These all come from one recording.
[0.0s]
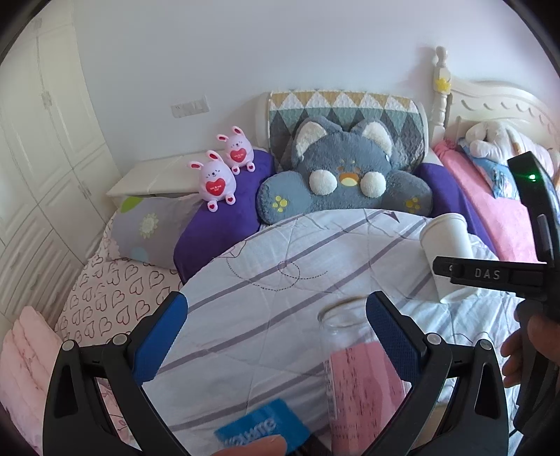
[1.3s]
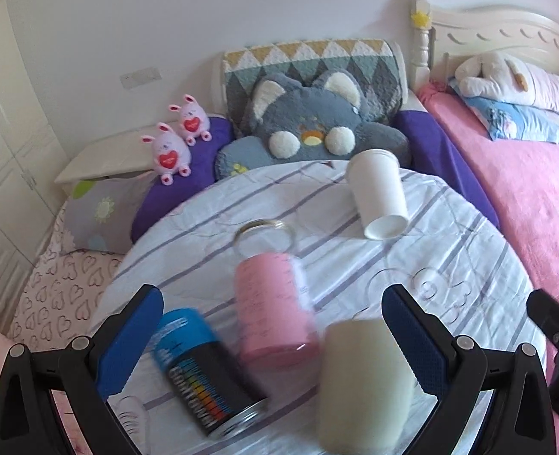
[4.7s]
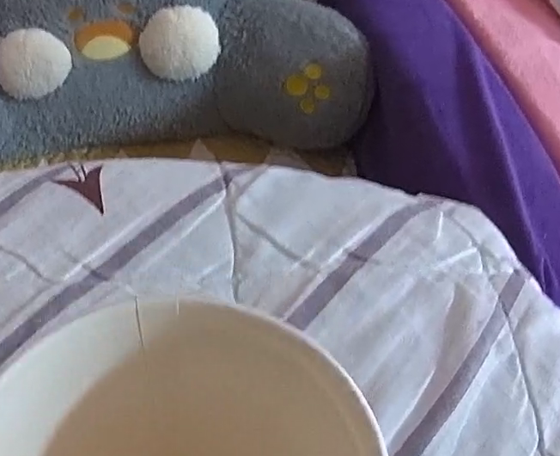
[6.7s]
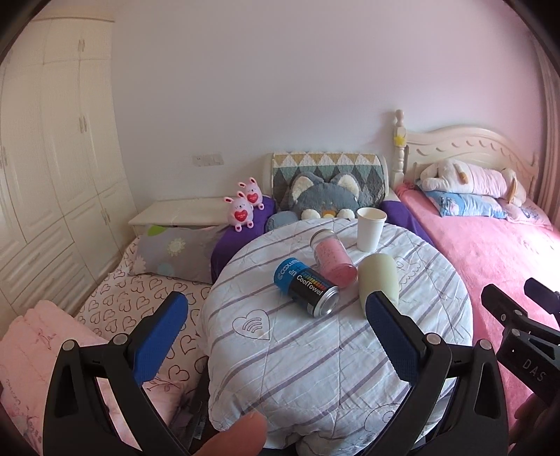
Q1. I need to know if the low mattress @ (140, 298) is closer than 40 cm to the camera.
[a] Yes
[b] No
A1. [b]

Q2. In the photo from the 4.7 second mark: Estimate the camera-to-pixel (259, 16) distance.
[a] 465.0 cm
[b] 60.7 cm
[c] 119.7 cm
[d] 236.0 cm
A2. [b]

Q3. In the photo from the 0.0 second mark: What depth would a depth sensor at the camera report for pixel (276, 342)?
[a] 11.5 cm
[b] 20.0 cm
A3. [b]

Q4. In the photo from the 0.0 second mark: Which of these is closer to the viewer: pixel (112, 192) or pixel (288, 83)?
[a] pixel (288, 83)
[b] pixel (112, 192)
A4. [a]

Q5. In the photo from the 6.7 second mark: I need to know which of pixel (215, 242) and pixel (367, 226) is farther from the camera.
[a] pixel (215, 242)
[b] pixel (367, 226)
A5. [a]

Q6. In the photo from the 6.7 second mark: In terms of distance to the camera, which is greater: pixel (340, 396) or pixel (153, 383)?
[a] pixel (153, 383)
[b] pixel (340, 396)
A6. [a]

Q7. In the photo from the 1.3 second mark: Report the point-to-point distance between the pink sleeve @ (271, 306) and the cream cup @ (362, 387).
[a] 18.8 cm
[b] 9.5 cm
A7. [b]

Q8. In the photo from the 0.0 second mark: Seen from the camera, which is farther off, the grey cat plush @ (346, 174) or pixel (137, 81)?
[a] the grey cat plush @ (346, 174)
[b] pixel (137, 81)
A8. [b]

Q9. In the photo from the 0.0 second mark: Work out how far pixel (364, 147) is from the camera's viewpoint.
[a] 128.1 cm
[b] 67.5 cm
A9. [b]

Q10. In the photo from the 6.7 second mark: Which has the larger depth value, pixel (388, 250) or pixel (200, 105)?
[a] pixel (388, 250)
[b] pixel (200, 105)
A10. [b]

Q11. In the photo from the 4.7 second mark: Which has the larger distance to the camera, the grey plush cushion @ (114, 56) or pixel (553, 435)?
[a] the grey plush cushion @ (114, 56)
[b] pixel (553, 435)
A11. [a]

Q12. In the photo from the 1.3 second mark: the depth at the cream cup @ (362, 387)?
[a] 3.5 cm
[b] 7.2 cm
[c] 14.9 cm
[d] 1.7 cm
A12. [c]

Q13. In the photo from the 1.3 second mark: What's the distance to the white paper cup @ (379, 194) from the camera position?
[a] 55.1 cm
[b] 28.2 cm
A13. [b]

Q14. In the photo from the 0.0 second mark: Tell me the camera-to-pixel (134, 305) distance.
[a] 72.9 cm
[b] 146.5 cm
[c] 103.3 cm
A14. [a]

